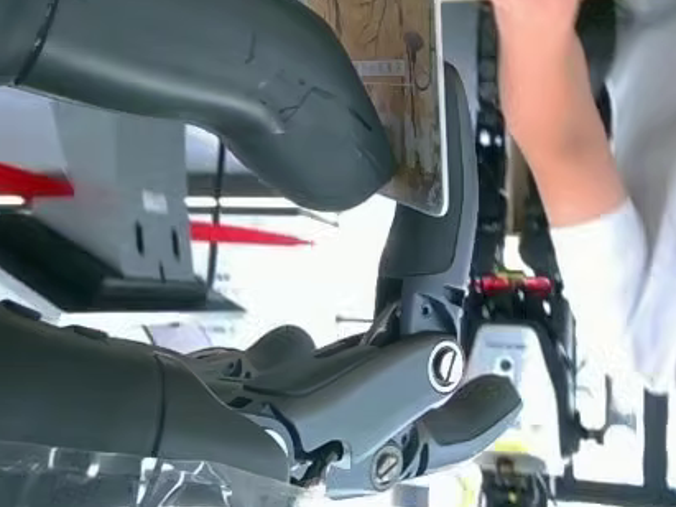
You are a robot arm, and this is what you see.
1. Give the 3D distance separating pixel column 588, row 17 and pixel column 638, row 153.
0.182 m
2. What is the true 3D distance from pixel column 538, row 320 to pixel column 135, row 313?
1.167 m
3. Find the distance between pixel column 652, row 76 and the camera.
0.793 m
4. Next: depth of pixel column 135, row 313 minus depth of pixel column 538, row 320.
-0.830 m
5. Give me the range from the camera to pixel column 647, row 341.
0.780 m
